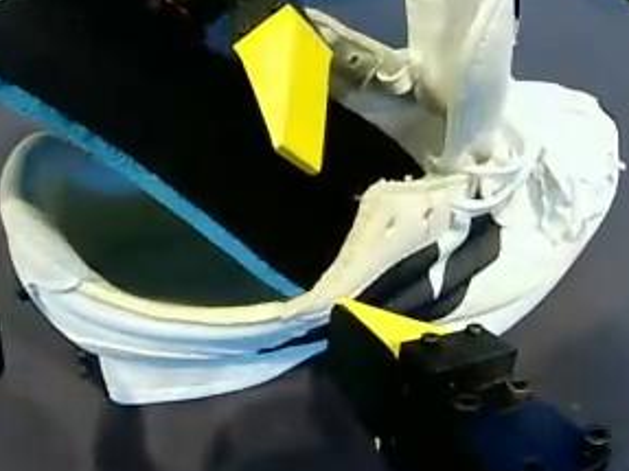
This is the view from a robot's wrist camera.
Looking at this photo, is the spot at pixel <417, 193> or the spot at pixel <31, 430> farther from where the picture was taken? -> The spot at pixel <31, 430>.
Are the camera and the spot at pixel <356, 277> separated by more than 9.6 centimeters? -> Yes.
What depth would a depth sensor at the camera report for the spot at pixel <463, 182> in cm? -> 14.1 centimeters.
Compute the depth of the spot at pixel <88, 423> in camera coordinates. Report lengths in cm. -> 18.6 centimeters.
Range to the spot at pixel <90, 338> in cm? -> 13.7 centimeters.
